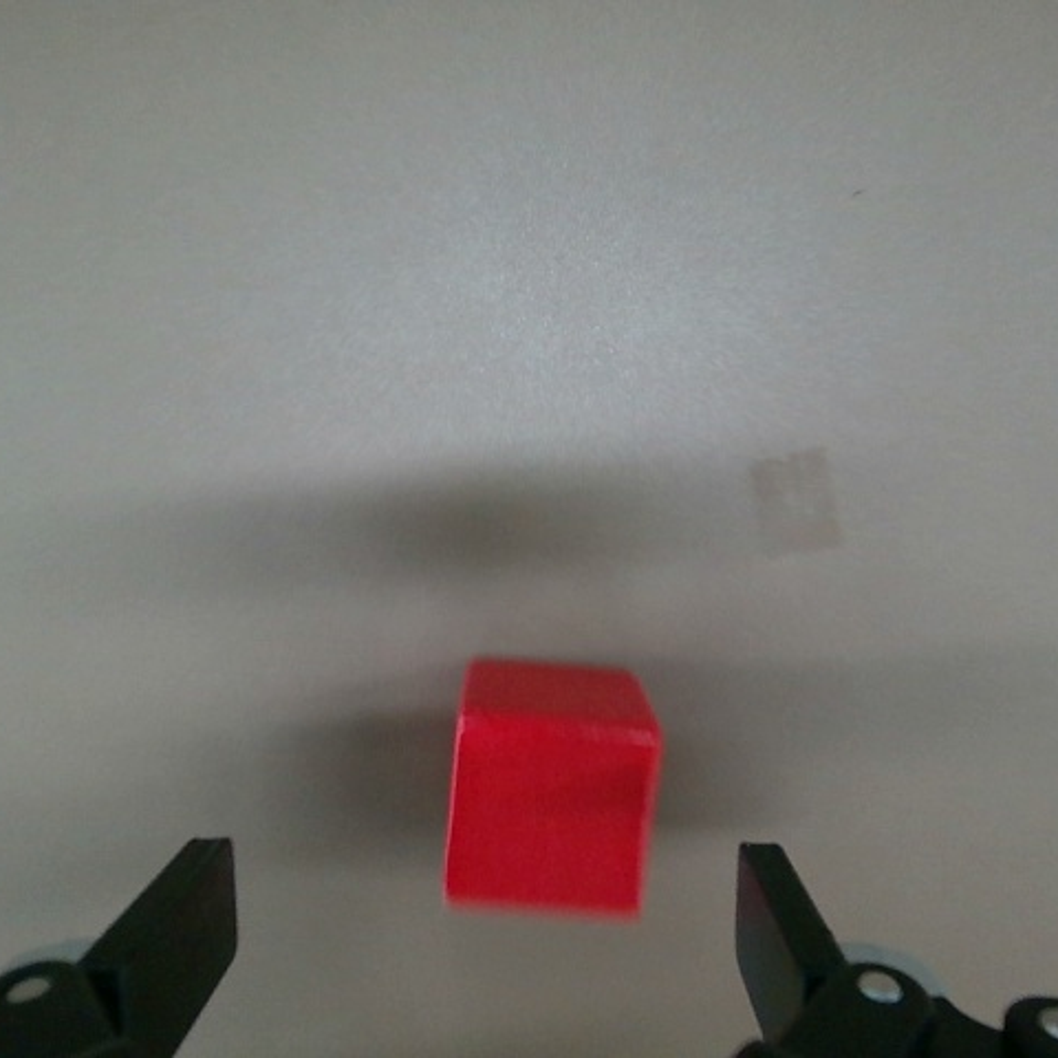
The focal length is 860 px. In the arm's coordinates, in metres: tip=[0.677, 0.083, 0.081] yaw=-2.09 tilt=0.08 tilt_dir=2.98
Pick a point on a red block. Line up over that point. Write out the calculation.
Red block: pixel (558, 739)
Spot straight below the gripper: (494, 775)
Offset right in the image ≈ 0.016 m
Offset up in the image ≈ 0.009 m
Image right, in the arm's axes = (cos(yaw), sin(yaw)) = (cos(-2.09), sin(-2.09)) = (-0.496, -0.868)
Image up, in the arm's axes = (-sin(yaw), cos(yaw)) = (0.868, -0.496)
Move = offset right × image right + offset up × image up = 0.016 × (-0.496, -0.868) + 0.009 × (0.868, -0.496) = (0.000, -0.018) m
Goal = tip + move = (0.677, 0.083) + (0.000, -0.018) = (0.677, 0.065) m
Length of the move = √(0.000² + (-0.018)²) = 0.018 m
Already lined up (within 0.02 m)? 0.018 < 0.02, so yes
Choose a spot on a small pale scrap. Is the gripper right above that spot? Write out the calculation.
Small pale scrap: pixel (792, 490)
Spot straight below the gripper: (494, 775)
Offset right in the image ≈ 0.088 m
Offset up in the image ≈ 0.060 m
Image right, in the arm's axes = (cos(yaw), sin(yaw)) = (cos(-2.09), sin(-2.09)) = (-0.496, -0.868)
Image up, in the arm's axes = (-sin(yaw), cos(yaw)) = (0.868, -0.496)
Move = offset right × image right + offset up × image up = 0.088 × (-0.496, -0.868) + 0.060 × (0.868, -0.496) = (0.008, -0.106) m
Goal = tip + move = (0.677, 0.083) + (0.008, -0.106) = (0.685, -0.023) m
Length of the move = √(0.008² + (-0.106)²) = 0.106 m
Lined up (within 0.02 m)? 0.106 ≥ 0.02, so no
